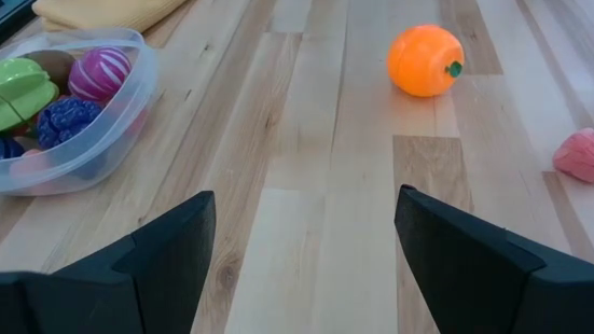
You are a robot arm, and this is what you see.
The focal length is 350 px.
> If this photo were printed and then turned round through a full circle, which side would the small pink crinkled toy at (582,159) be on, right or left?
right
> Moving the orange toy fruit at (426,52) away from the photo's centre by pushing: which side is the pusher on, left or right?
left
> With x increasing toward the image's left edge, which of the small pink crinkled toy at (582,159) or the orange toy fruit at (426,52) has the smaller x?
the small pink crinkled toy
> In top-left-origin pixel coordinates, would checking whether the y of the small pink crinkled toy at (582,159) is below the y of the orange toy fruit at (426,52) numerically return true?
no
